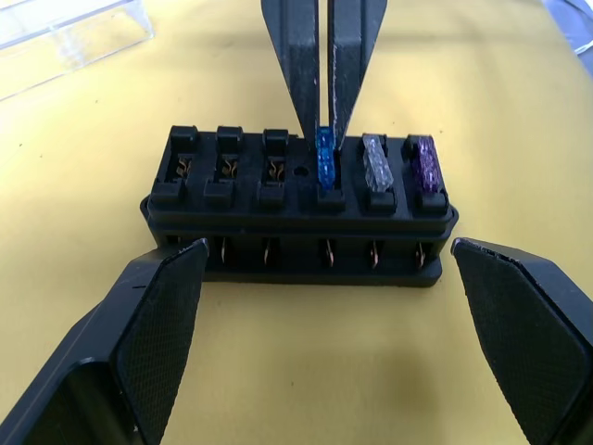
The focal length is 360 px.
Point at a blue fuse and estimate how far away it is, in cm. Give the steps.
Pixel: (324, 141)
Opposite edges: (324, 127), (326, 189)
Size in the image = √((326 - 324)² + (189 - 127)²) = 62 px
Real size ≈ 1.9 cm
Distance from the camera = focal length × real size / size in the image = 360 × 1.9 / 62 = 11.0 cm
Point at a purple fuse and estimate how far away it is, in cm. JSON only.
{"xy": [424, 162], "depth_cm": 10.8}
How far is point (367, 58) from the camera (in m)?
0.100
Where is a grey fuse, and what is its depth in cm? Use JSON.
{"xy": [377, 171], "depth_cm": 10.4}
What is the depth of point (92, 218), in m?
0.135
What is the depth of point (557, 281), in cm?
6.8
